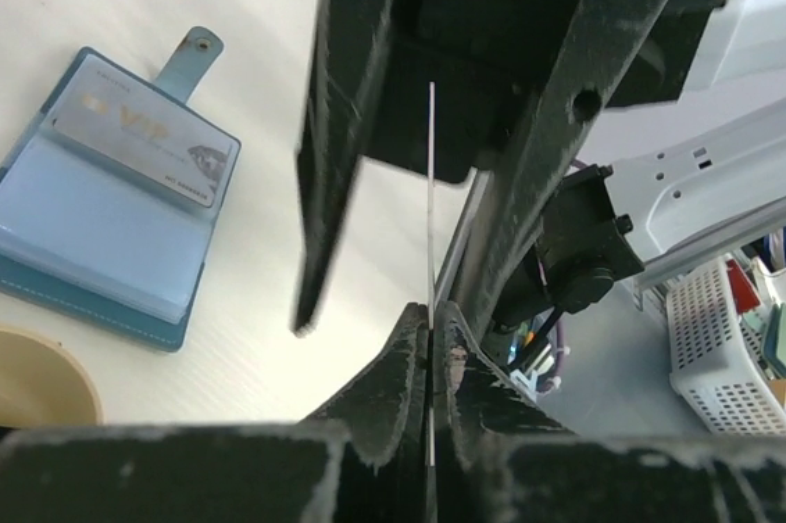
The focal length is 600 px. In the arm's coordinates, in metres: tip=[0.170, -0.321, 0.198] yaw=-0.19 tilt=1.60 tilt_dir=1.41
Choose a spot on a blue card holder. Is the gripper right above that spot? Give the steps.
Blue card holder: at (71, 230)
Spot straight below the gripper: (124, 503)
Gap right in the picture ≈ -0.067 m
Gap up in the picture ≈ 0.105 m
Picture right, in the arm's axes = (cos(yaw), sin(yaw)) = (cos(-0.19), sin(-0.19)) = (0.982, -0.189)
Picture up, in the arm's axes = (-sin(yaw), cos(yaw)) = (0.189, 0.982)
Move = gap right × picture right + gap up × picture up = -0.067 × (0.982, -0.189) + 0.105 × (0.189, 0.982) = (-0.046, 0.116) m
Goal = tip + move = (0.170, -0.321) + (-0.046, 0.116) = (0.124, -0.205) m
Length of the move = √((-0.046)² + 0.116²) = 0.125 m
Lined up (within 0.02 m)? 0.125 ≥ 0.02, so no
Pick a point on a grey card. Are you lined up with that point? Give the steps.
Grey card: at (136, 146)
Spot straight below the gripper: (124, 503)
Gap right in the picture ≈ -0.059 m
Gap up in the picture ≈ 0.169 m
Picture right, in the arm's axes = (cos(yaw), sin(yaw)) = (cos(-0.19), sin(-0.19)) = (0.982, -0.189)
Picture up, in the arm's axes = (-sin(yaw), cos(yaw)) = (0.189, 0.982)
Move = gap right × picture right + gap up × picture up = -0.059 × (0.982, -0.189) + 0.169 × (0.189, 0.982) = (-0.026, 0.177) m
Goal = tip + move = (0.170, -0.321) + (-0.026, 0.177) = (0.144, -0.144) m
Length of the move = √((-0.026)² + 0.177²) = 0.179 m
Lined up (within 0.02 m)? 0.179 ≥ 0.02, so no
